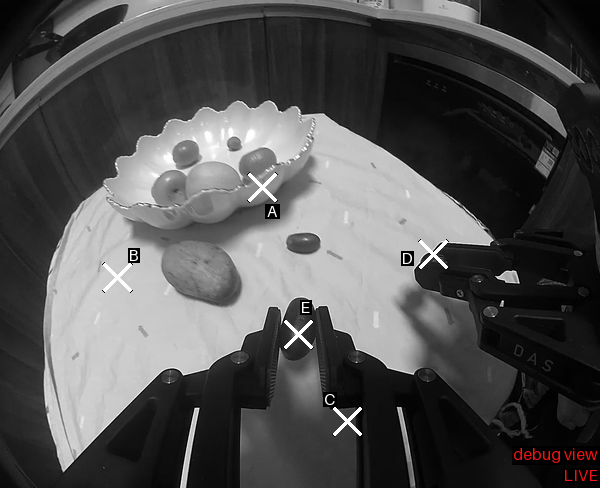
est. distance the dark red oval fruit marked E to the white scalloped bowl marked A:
0.138 m
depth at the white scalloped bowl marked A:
0.197 m
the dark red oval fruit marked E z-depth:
0.104 m
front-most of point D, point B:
Point D
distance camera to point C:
0.121 m
